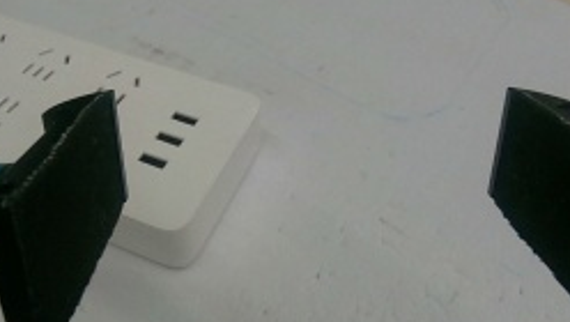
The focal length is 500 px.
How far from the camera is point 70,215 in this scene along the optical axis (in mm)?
84

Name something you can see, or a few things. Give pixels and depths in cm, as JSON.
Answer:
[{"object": "strip", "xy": [24, 102], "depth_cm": 22.9}]

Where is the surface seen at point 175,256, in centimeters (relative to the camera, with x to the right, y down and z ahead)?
(-4.5, 3.9, 20.4)

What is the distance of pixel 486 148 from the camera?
0.894 ft

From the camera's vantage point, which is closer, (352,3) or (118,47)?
(118,47)

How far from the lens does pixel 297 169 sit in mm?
254

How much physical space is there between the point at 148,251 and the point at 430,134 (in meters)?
0.16

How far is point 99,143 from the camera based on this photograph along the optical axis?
97 mm

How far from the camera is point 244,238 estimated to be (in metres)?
0.23

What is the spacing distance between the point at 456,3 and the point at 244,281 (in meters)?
0.27

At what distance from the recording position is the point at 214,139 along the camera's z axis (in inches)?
8.76

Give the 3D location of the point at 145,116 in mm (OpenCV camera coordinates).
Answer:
(-64, -21, 229)

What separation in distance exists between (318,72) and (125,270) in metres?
0.16

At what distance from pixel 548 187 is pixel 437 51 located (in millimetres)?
251

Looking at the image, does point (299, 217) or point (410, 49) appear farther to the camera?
point (410, 49)

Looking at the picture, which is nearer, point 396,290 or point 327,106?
point 396,290

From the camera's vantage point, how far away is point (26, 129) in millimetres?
218

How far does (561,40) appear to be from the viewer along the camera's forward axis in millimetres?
346
